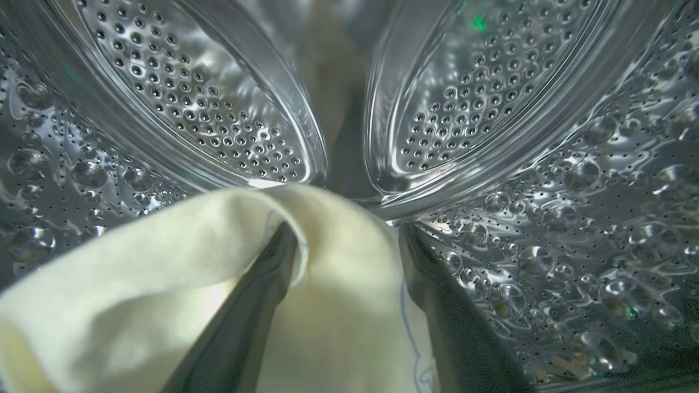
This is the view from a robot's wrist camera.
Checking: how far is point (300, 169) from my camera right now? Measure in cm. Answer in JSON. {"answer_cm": 28.3}
